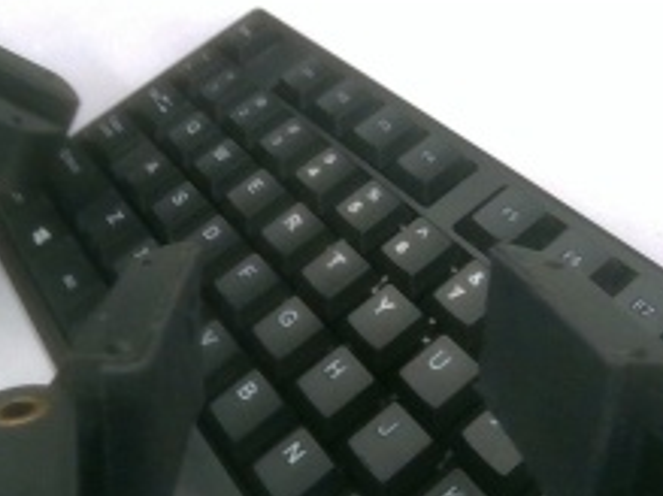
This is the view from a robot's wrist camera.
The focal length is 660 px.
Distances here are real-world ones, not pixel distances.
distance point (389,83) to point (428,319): 0.109 m.
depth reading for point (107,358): 0.068 m.
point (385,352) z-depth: 0.153 m.
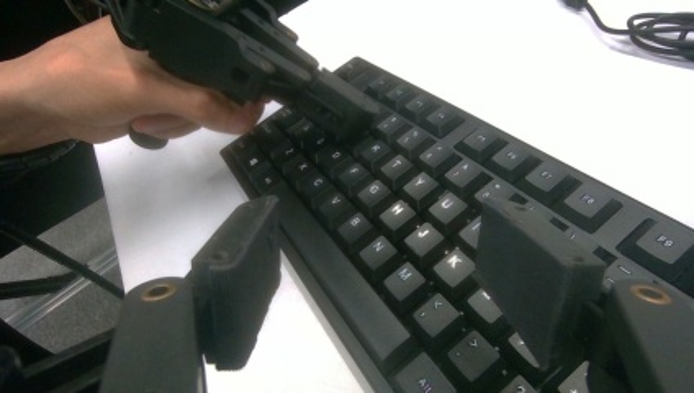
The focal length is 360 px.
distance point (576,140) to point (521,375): 0.137 m.
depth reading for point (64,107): 0.194 m.
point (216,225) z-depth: 0.231 m.
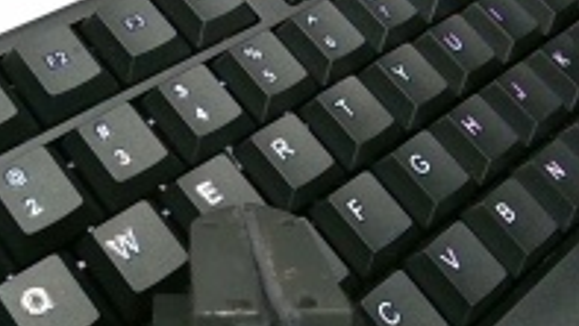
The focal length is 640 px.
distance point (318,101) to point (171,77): 0.031 m.
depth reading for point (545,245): 0.143 m.
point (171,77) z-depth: 0.129 m.
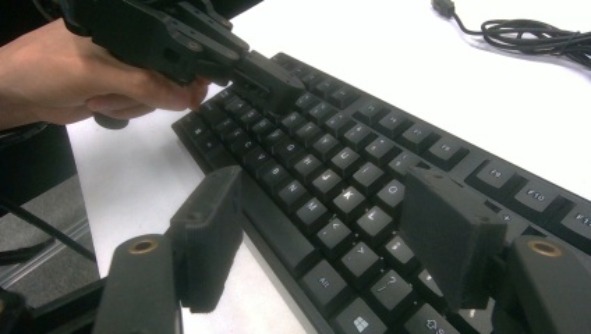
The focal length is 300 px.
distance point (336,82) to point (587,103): 0.161 m.
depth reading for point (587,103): 0.190 m.
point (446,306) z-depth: 0.121 m.
